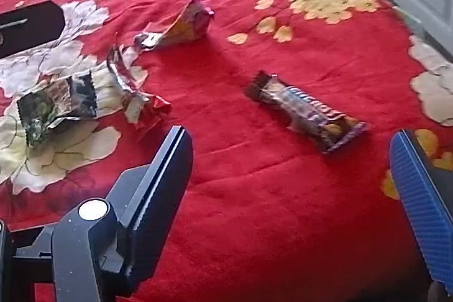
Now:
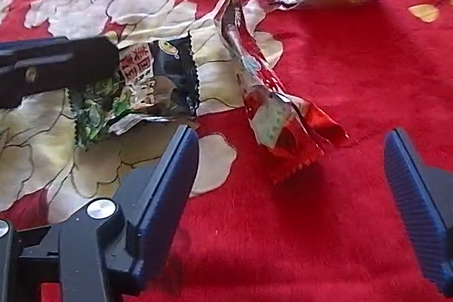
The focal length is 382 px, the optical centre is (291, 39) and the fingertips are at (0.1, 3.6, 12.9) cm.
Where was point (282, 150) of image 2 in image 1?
[141, 123]
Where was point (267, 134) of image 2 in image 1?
[133, 116]
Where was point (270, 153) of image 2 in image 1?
[135, 127]
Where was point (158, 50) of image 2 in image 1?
[72, 81]
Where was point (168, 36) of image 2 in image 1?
[79, 78]
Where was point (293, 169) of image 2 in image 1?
[146, 131]
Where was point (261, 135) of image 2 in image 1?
[130, 117]
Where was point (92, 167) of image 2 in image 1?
[38, 157]
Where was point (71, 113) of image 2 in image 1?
[22, 131]
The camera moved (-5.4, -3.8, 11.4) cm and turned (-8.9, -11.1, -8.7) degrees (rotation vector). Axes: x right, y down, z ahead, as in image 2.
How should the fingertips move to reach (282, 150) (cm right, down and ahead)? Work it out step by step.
Same point in image 1: (141, 123)
Lens distortion: noticeable, but triangulation still works here
With the camera's turn undone = (141, 123) rotated by (8.9, 11.1, 8.7) degrees = (217, 43)
Disparity in y = 43 - 150 = -107 px
Pixels from centre = 43 - 39 = 4 px
Depth = (focal length * move down - pixels from centre * move ahead) / disparity = (382 * (-3.8) - 4 * 11.4) / (-107) = (-1451.6 - 45.6) / (-107) = -1497.2 / (-107) = 14.0 cm
Right of the camera = (x - centre x) * depth / focal length = (282 - 291) * 14.0 / 382 = -0.3 cm
Down from the camera = (y - centre y) * depth / focal length = (150 - 39) * 14.0 / 382 = 4.1 cm
Offset = (right, down, depth) - fingertips = (-0.3, 4.1, 14.0) - (0.1, 3.6, 12.9) = (-0.4, 0.5, 1.1) cm
Would the fingertips close on that exact spot? maybe
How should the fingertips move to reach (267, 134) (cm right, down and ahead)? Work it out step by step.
Same point in image 1: (133, 116)
Lens distortion: noticeable, but triangulation still works here
With the camera's turn undone = (133, 116) rotated by (8.9, 11.1, 8.7) degrees = (211, 36)
Disparity in y = 36 - 134 = -98 px
Pixels from centre = 36 - 39 = -3 px
Depth = (focal length * move down - pixels from centre * move ahead) / disparity = (382 * (-3.8) - (-3) * 11.4) / (-98) = (-1451.6 - (-34.2)) / (-98) = -1417.4 / (-98) = 14.5 cm
Right of the camera = (x - centre x) * depth / focal length = (267 - 291) * 14.5 / 382 = -0.9 cm
Down from the camera = (y - centre y) * depth / focal length = (134 - 39) * 14.5 / 382 = 3.6 cm
Offset = (right, down, depth) - fingertips = (-0.9, 3.6, 14.5) - (0.1, 3.6, 12.9) = (-1.0, 0.0, 1.6) cm
Would the fingertips close on that exact spot? no
